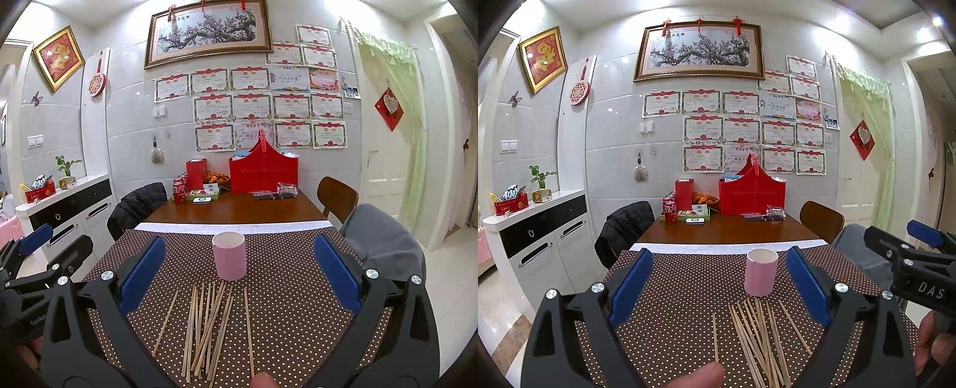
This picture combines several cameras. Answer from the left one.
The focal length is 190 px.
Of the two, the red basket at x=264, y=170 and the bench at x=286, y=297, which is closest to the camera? The bench.
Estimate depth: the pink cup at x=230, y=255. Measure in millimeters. 408 millimeters.
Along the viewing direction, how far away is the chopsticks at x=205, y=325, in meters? 0.287 meters.
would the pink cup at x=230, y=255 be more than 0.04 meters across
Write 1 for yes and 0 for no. 1
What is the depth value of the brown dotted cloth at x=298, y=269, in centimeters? 44.4 centimeters.
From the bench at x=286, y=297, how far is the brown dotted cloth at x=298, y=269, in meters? 0.107 meters.
